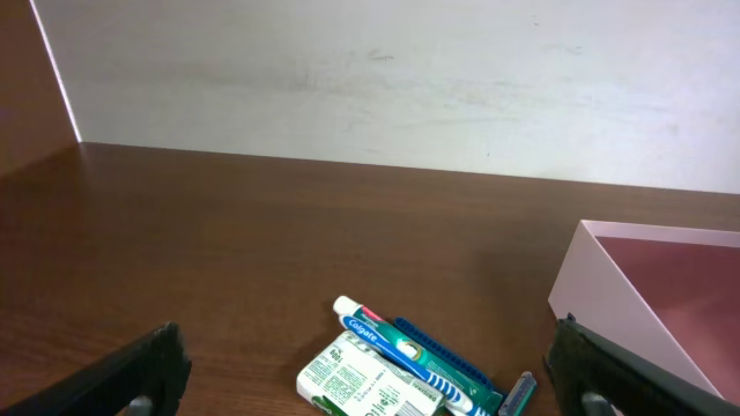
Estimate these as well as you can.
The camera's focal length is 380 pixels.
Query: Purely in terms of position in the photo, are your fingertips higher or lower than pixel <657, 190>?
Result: lower
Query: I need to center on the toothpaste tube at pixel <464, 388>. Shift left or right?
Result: right
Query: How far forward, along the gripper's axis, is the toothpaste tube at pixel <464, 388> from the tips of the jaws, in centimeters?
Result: ~10.8 centimeters
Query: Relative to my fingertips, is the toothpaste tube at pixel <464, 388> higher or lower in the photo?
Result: lower
